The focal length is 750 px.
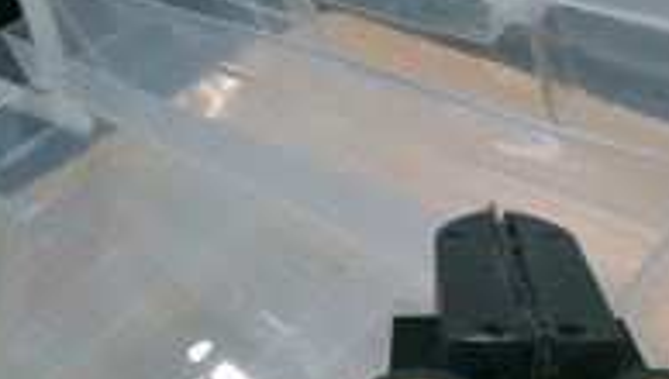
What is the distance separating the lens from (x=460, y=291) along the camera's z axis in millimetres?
91

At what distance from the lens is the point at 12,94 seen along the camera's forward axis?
13.93 inches

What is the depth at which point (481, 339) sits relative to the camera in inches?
3.16

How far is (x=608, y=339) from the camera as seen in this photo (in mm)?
78

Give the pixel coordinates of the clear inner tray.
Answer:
[218, 332]
